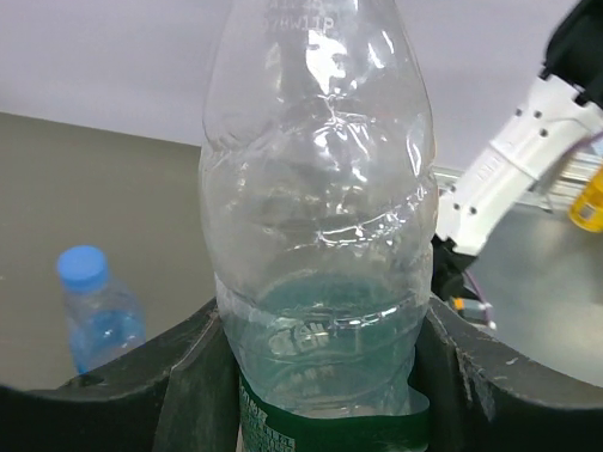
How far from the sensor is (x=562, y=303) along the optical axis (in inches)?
26.22

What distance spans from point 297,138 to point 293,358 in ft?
0.148

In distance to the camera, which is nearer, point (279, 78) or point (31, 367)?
point (279, 78)

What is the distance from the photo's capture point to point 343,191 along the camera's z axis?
93 mm

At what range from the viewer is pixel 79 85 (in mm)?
795

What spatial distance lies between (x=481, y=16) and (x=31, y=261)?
2.262 ft

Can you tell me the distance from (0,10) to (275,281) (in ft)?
2.763

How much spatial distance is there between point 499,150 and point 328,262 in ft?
1.389

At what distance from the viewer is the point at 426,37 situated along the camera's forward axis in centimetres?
68.0

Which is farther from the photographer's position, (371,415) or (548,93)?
(548,93)

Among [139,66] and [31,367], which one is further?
[139,66]

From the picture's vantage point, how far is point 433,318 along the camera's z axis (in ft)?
0.360

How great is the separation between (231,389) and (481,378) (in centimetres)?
6.7

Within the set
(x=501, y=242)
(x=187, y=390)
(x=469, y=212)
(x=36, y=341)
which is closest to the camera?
(x=187, y=390)

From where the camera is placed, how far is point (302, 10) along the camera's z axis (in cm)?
9.8

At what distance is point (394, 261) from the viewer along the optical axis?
0.098 m

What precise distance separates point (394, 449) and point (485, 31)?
699mm

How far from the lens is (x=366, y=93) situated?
0.098 m

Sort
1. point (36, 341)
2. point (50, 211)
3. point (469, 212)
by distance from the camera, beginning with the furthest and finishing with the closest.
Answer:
point (50, 211) > point (36, 341) > point (469, 212)

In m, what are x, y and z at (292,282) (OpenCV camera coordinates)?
(-0.002, 0.012, 0.096)

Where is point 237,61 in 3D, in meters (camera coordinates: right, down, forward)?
(-0.014, -0.036, 0.103)

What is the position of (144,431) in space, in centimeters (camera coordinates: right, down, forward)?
(-2.3, 2.9, 6.7)

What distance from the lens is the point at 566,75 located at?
0.419m
